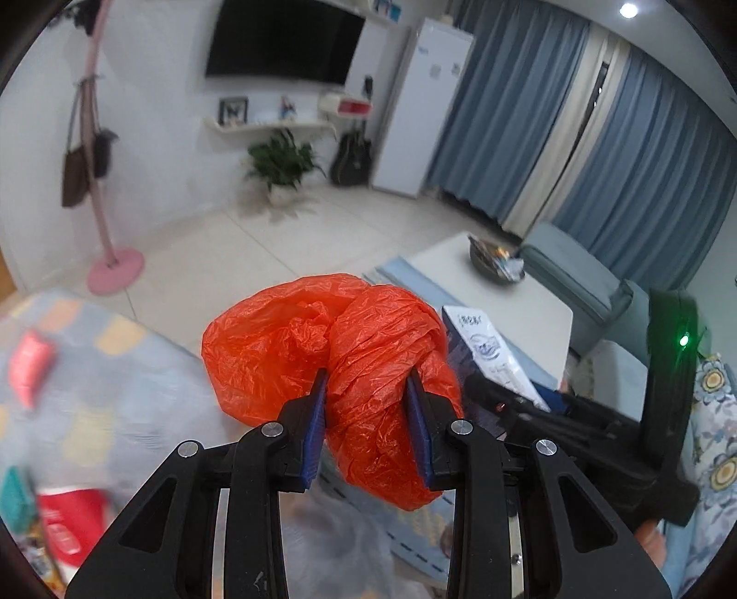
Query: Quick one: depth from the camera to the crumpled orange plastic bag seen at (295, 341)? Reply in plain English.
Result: 5.0 in from the camera.
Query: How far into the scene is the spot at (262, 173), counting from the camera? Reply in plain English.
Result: I'd estimate 62.2 in.
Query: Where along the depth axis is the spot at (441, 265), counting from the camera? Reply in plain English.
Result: The camera is 39.7 in from the spot at (441, 265).
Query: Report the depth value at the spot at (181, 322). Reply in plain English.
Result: I'd estimate 39.1 in.
